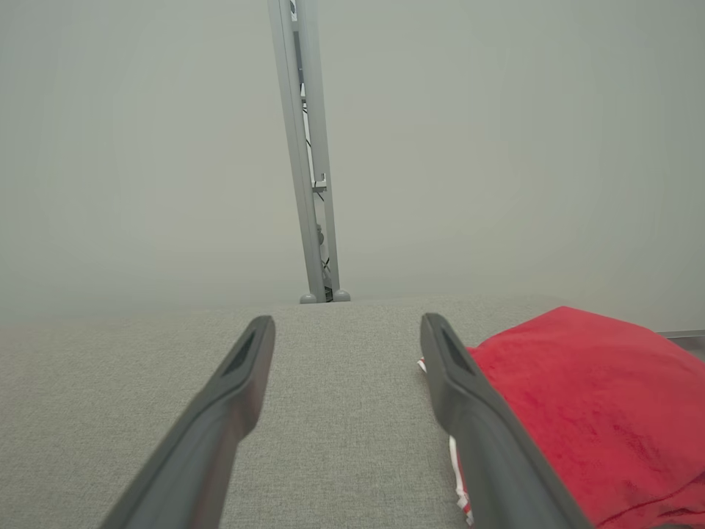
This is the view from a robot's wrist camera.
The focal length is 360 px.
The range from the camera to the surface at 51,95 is 26.7 inches.
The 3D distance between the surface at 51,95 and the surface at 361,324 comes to 28.9 inches.
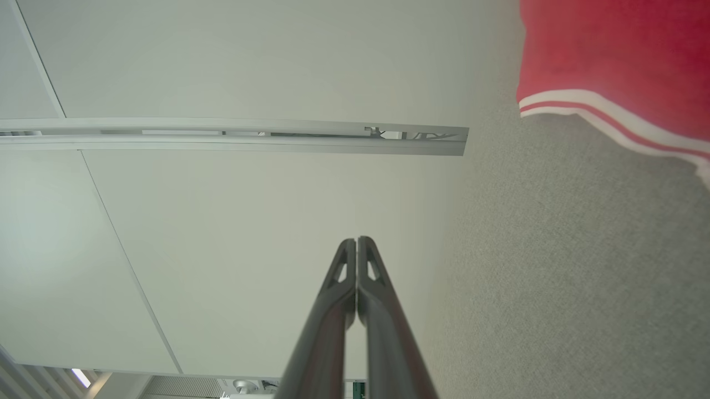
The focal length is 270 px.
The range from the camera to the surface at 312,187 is 30.0 inches.
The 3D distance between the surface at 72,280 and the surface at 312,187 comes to 39.2 inches.
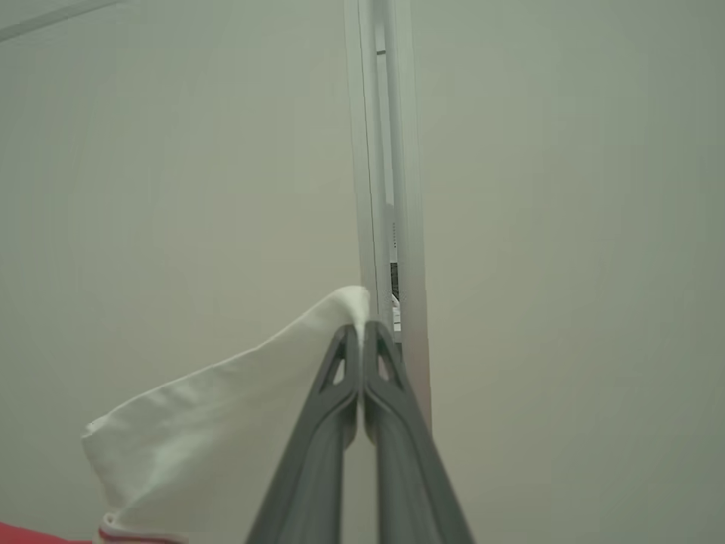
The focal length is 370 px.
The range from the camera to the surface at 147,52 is 20.2 inches.
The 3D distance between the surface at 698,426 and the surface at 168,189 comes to 27.4 inches.
